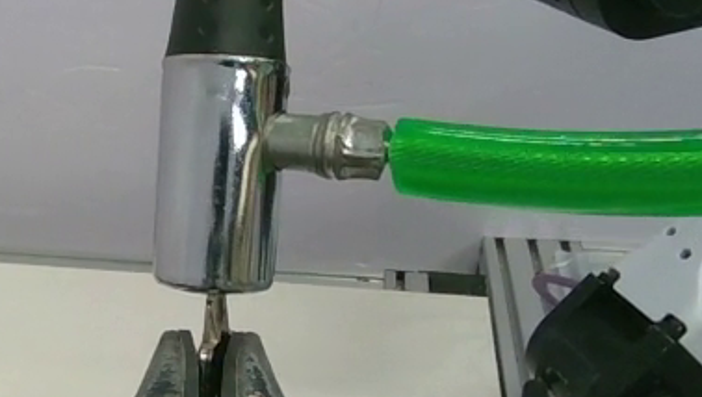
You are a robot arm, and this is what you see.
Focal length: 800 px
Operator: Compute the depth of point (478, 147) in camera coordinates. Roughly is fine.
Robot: ~12 cm
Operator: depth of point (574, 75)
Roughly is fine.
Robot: ~72 cm
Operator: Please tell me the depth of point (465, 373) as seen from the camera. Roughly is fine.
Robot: ~63 cm
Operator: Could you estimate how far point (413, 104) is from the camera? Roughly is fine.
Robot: ~73 cm
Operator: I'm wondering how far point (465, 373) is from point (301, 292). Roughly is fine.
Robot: ~16 cm
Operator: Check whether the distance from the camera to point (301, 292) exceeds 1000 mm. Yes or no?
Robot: No
